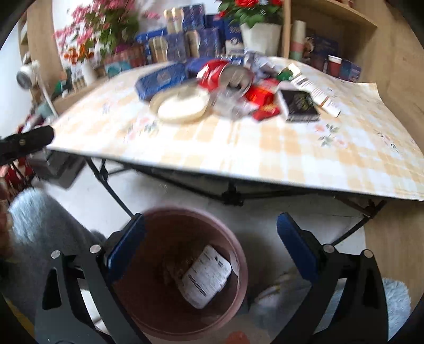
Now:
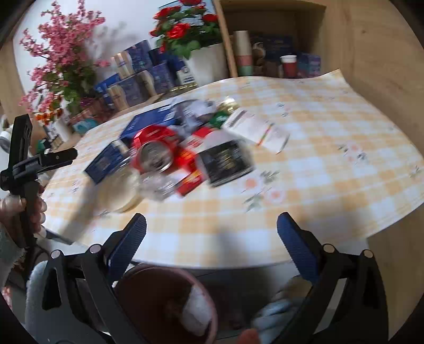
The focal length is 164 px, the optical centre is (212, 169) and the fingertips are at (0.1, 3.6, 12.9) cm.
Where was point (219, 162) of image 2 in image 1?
[297, 101]
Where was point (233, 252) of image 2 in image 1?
[317, 174]
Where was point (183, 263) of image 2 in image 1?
[268, 176]
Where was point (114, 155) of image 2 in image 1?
[178, 73]
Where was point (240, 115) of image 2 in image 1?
[304, 80]
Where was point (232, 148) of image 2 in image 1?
[306, 95]
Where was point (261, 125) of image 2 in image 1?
[321, 93]
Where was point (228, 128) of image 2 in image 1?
[296, 85]
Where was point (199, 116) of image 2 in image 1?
[268, 69]
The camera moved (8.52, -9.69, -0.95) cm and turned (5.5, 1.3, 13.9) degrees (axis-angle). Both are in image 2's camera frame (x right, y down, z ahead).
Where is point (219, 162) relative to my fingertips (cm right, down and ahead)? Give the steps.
Same point in image 1: (297, 101)
Lens distortion: too large to triangulate
Depth by eye: about 22.4 cm
Right of the camera = (x - centre x) * depth / focal length = (219 - 212) * 22.4 / 164 = 1.0 cm
Down from the camera = (y - centre y) * depth / focal length = (162 - 169) * 22.4 / 164 = -1.0 cm
From the fingertips = (right, down, depth) - fingertips = (1.0, -1.0, 22.4) - (0.1, 3.6, 12.9) = (0.9, -4.6, 9.5) cm
If I closed now, would that point be between the fingertips? no
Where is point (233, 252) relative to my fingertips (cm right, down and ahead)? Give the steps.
Same point in image 1: (317, 174)
Lens distortion: too large to triangulate
Depth by eye: about 15.8 cm
Right of the camera: about 2.3 cm
Down from the camera: about 8.9 cm
From the fingertips = (right, down, depth) - fingertips = (2.3, 8.9, 15.8) - (0.1, 3.6, 12.9) = (2.2, 5.3, 2.9) cm
If I closed now, would that point be between the fingertips? no
